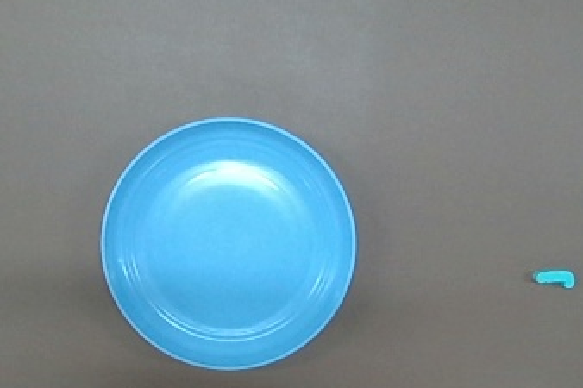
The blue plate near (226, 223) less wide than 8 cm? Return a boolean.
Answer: false
